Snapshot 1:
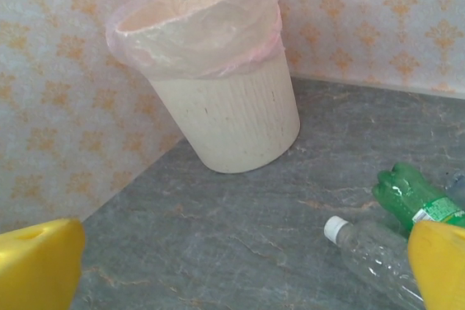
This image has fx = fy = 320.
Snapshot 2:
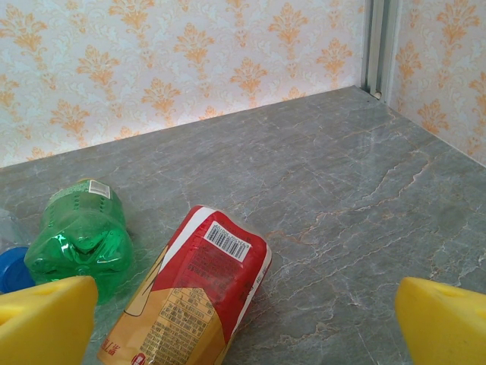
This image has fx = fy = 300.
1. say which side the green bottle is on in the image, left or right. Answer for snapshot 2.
Left
